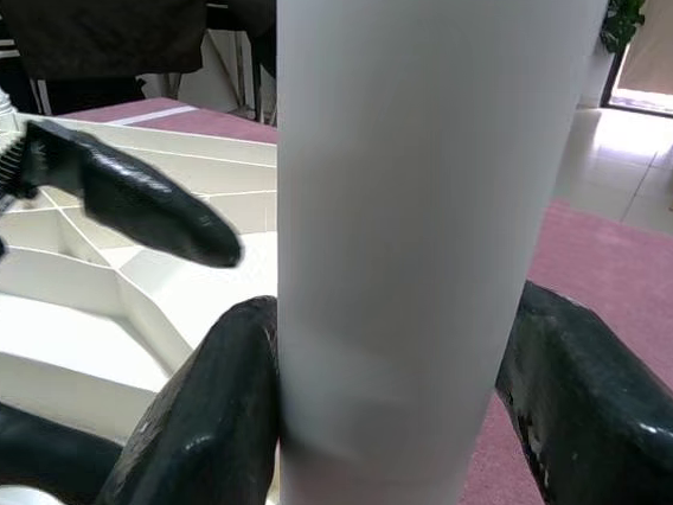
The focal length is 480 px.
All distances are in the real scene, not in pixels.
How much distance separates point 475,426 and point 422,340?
2.6 centimetres

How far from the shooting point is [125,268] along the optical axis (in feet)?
0.919

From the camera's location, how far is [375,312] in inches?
2.43

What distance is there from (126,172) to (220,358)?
0.345 ft

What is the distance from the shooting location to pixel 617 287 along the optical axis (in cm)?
37.1

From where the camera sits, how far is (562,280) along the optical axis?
1.228 ft

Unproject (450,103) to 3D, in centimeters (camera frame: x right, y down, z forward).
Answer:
(1.3, -1.7, 5.3)

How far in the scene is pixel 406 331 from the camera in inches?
2.46

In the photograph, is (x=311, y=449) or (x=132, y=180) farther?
(x=132, y=180)

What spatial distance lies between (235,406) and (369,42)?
47mm

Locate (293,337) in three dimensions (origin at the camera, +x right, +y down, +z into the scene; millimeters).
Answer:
(-6, 13, 71)

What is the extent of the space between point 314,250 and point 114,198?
0.113 m

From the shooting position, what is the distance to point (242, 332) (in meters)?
0.072

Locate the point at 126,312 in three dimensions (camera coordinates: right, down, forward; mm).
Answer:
(-124, 36, 283)

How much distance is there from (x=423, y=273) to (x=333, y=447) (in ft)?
0.108

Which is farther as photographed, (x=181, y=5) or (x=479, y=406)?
(x=181, y=5)

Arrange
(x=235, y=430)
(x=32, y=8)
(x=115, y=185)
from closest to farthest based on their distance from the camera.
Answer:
1. (x=235, y=430)
2. (x=115, y=185)
3. (x=32, y=8)

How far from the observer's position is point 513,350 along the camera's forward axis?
0.076 metres

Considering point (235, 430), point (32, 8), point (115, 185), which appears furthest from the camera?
point (32, 8)

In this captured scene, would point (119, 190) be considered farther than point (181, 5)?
No

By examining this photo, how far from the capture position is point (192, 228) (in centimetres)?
15.5

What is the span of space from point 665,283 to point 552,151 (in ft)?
1.318

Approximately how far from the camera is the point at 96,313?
0.940 ft
